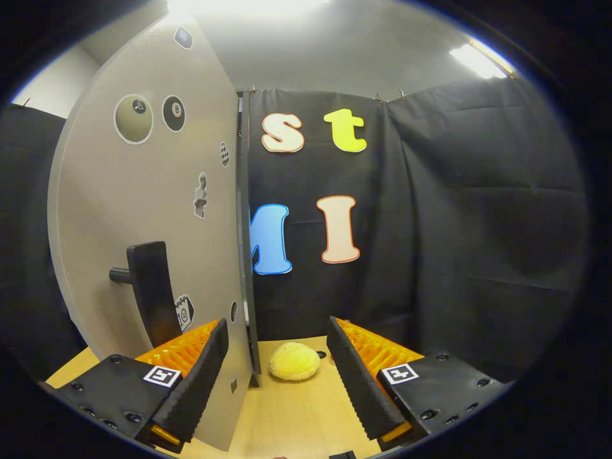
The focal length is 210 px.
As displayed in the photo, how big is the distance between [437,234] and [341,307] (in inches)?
21.32

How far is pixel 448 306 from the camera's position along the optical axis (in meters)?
0.69

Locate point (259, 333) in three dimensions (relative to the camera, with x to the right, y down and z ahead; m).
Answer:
(-0.185, 0.502, 0.782)

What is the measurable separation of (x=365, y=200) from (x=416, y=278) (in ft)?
1.49

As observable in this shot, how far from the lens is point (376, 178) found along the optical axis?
887 mm

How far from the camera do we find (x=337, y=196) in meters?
0.86

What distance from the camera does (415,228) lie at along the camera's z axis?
86.2 centimetres

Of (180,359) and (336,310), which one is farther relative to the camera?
(336,310)

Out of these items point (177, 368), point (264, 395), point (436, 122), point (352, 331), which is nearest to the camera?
point (177, 368)

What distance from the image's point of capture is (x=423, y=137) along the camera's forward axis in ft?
2.61

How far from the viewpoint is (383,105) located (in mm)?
913

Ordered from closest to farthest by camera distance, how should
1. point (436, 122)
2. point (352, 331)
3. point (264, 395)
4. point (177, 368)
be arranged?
point (177, 368)
point (352, 331)
point (264, 395)
point (436, 122)

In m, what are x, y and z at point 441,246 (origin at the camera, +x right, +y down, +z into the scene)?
(0.565, 0.072, 0.758)

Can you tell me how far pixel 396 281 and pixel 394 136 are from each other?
0.78 m

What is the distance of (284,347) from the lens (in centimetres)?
59.8

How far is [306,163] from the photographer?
840 mm

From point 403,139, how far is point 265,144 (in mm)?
656

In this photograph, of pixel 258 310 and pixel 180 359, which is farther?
pixel 258 310

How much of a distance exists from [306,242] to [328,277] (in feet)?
0.61

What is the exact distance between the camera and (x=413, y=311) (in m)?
0.82

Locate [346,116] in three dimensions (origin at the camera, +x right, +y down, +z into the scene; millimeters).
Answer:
(209, -624, 884)

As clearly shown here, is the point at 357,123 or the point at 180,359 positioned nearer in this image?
the point at 180,359

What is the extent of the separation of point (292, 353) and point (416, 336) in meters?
0.60
